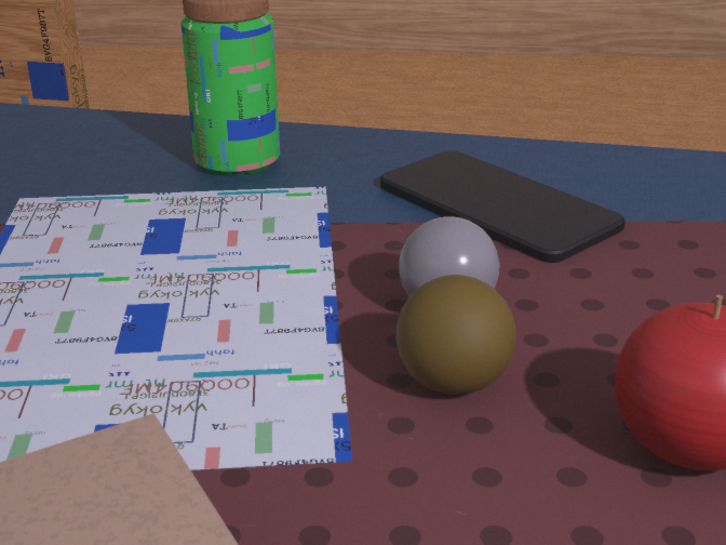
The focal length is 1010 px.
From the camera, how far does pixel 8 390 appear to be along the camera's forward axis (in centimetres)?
49.1

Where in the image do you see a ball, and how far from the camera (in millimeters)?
(456, 334), 452 millimeters

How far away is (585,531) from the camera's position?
404 mm

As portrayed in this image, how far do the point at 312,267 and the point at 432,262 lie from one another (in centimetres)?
10.5

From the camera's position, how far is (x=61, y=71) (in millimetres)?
1489

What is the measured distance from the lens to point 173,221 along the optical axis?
2.153ft

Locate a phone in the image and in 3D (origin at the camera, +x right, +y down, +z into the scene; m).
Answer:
(505,204), at (0.092, -0.044, 0.655)

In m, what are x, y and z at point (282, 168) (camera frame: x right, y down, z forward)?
(-0.059, -0.076, 0.733)

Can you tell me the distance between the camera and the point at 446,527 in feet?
1.334

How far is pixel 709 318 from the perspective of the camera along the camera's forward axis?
1.366 ft

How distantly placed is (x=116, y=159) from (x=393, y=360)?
0.337 meters

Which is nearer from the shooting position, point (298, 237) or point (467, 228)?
point (467, 228)

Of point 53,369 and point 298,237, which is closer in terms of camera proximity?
point 53,369

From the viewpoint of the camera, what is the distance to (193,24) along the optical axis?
2.211 feet

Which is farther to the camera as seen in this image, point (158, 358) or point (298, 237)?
point (298, 237)

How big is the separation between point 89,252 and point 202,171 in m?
0.137

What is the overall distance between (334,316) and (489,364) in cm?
11.9

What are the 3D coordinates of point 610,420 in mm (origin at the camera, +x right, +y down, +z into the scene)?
(115, 68, 467)

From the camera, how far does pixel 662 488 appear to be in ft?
1.397
